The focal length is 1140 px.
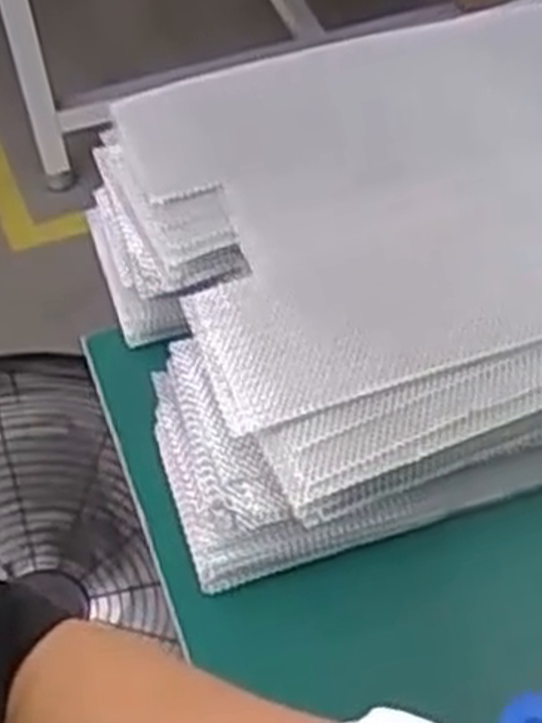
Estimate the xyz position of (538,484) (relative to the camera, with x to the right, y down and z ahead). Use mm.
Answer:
(145, 67, 603)

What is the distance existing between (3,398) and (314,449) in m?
0.660

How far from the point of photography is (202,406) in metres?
0.596

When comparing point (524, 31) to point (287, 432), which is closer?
point (287, 432)

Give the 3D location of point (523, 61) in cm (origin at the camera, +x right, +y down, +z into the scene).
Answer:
(15.5, -18.2, 69.7)

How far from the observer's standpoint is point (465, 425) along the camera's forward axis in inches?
21.17

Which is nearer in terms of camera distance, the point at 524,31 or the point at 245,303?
the point at 245,303

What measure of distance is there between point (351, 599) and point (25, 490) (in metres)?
0.612

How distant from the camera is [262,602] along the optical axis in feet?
1.943

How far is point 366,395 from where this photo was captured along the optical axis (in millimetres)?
552

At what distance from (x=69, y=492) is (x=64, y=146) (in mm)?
834

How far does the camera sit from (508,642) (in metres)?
0.636

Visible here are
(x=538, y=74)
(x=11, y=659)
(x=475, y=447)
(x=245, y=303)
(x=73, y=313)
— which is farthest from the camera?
(x=73, y=313)

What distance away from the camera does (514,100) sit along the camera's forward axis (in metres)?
0.683

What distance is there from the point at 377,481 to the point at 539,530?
13.6 cm

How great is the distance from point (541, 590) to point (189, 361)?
0.237 m

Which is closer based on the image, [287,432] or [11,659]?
[11,659]

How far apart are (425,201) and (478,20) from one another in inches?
5.83

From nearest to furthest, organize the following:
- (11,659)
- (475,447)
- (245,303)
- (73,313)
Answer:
(11,659) → (475,447) → (245,303) → (73,313)

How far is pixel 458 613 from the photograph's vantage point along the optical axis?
24.68 inches

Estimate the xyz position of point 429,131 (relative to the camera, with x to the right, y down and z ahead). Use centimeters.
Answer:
(9.6, -13.7, 68.3)

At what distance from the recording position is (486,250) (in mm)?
649

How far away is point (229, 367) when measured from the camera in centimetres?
60.2
